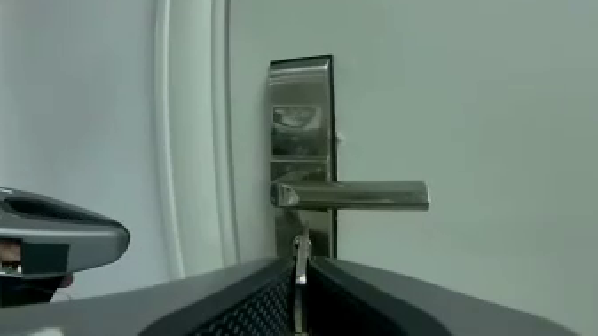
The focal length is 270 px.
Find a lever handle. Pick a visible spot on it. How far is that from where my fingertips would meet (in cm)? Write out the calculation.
Where the fingertips would meet: at (292, 263), depth ≈ 10.7 cm
Lever handle: at (286, 194), depth ≈ 21.9 cm
Ahead = object depth - fingertip depth = 21.9 - 10.7 = 11.2 cm
Right of the fingertips ≈ -1.2 cm
Down from the fingertips ≈ -0.5 cm
Distance = √(ahead² + right² + down²) = √(11.2² + (-1.2)² + (-0.5)²) = 11.3 cm
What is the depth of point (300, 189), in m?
0.21
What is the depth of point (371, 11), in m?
0.24
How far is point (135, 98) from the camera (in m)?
0.38
